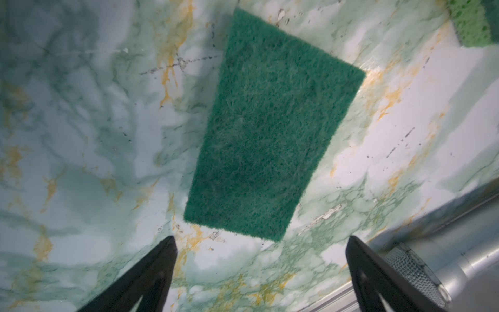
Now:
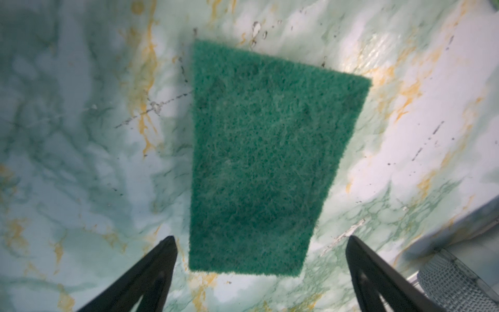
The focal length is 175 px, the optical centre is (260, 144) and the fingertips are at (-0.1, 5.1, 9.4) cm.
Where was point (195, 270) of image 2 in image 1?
[188, 221]
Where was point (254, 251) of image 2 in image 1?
[245, 211]
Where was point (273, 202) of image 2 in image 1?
[271, 165]
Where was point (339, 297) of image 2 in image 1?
[308, 279]
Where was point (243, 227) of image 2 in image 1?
[241, 184]
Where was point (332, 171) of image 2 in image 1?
[324, 145]
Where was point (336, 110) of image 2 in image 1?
[336, 92]
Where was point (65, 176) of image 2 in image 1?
[79, 111]
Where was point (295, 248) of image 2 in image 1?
[281, 213]
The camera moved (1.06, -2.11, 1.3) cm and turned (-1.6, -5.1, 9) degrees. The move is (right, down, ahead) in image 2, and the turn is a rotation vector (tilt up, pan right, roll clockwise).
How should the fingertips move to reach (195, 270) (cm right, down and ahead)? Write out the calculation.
Same point in image 1: (188, 221)
Lens distortion: small
Corrected for the turn = (188, 221) rotated by (1.6, 5.1, -9) degrees = (218, 222)
Disparity in y = 222 - 270 = -48 px
Pixels from centre = 222 - 144 = 78 px
Depth = (focal length * move down - pixels from centre * move ahead) / disparity = (175 * (-2.11) - 78 * 1.3) / (-48) = (-369.25 - 101.4) / (-48) = -470.65 / (-48) = 9.8 cm
Right of the camera: about -3.7 cm
Down from the camera: about 6.6 cm
From the fingertips = (right, down, depth) - fingertips = (-3.7, 6.6, 9.8) - (-0.1, 5.1, 9.4) = (-3.6, 1.5, 0.4) cm
Would the fingertips close on that exact spot? maybe
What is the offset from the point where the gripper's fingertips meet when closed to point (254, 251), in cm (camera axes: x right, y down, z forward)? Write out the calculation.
Same point in image 1: (245, 211)
Lens distortion: small
Corrected for the turn = (245, 211) rotated by (1.6, 5.1, -9) degrees = (271, 206)
Disparity in y = 206 - 251 = -45 px
Pixels from centre = 206 - 144 = 62 px
Depth = (focal length * move down - pixels from centre * move ahead) / disparity = (175 * (-2.11) - 62 * 1.3) / (-45) = (-369.25 - 80.6) / (-45) = -449.85 / (-45) = 10.0 cm
Right of the camera: about -0.3 cm
Down from the camera: about 5.7 cm
From the fingertips = (right, down, depth) - fingertips = (-0.3, 5.7, 10.0) - (-0.1, 5.1, 9.4) = (-0.2, 0.6, 0.6) cm
Would the fingertips close on that exact spot? yes
